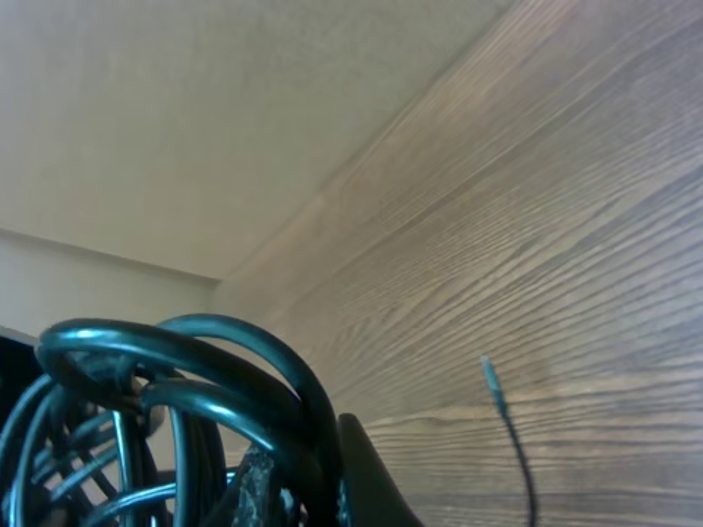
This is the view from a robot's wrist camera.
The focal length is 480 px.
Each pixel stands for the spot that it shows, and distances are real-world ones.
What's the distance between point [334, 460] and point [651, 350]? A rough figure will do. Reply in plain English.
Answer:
A string stretched from point [334, 460] to point [651, 350] would measure 31 centimeters.
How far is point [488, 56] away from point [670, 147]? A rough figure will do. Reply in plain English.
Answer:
The vector from point [488, 56] to point [670, 147] has a length of 23 centimeters.
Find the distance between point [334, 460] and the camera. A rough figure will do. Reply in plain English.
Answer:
The estimated depth of point [334, 460] from the camera is 8 centimeters.
